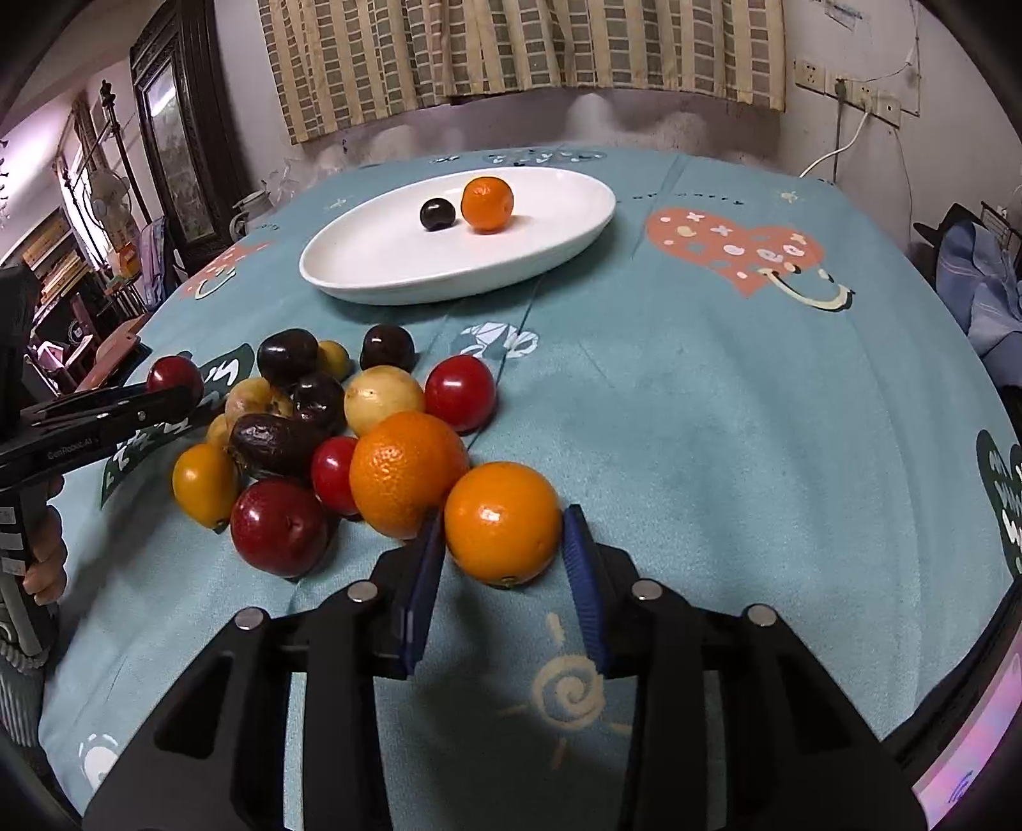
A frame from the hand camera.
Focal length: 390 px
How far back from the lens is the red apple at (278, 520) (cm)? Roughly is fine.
12 centimeters
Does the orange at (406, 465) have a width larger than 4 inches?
No
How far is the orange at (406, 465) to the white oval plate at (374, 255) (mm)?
259 millimeters
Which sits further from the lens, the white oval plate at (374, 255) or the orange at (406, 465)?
The white oval plate
